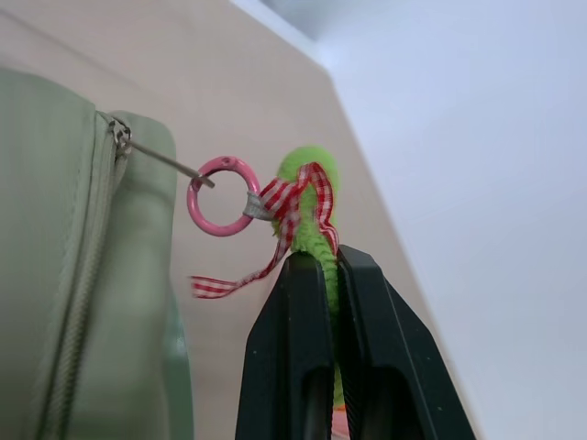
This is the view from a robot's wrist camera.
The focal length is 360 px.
<question>What distance is pixel (389,244) from the camera at (inches)? Roughly is fine. Leave out the unit.</question>
<answer>24</answer>
<question>depth from camera for pixel (388,173)
Use inches. Roughly is fine. Leave out the unit.</question>
<answer>27</answer>
<question>From the camera, how far is pixel (248,208) (inches)? Roughly is fine. Leave out the unit.</question>
<answer>4</answer>
